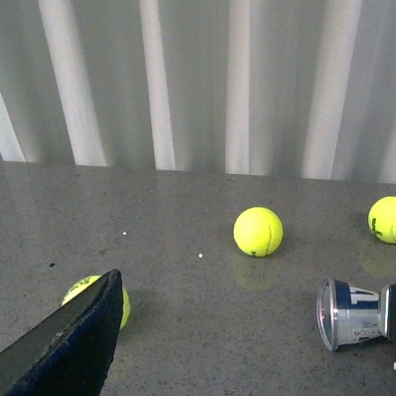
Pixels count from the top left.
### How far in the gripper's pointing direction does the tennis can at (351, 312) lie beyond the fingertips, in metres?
about 0.202m

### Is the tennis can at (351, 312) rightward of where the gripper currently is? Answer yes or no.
yes

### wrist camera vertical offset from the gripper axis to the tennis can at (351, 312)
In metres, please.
0.214m down

